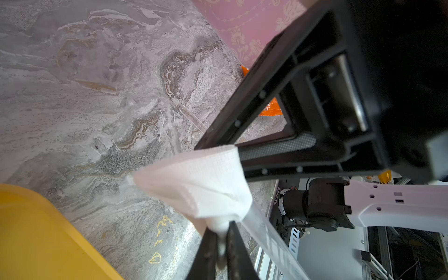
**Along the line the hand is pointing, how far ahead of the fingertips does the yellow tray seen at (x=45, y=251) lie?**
Around 0.035 metres to go.

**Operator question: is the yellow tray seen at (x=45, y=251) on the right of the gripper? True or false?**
false

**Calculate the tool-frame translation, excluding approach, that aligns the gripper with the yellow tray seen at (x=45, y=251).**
Move the gripper 0.186 metres left and 0.087 metres down.

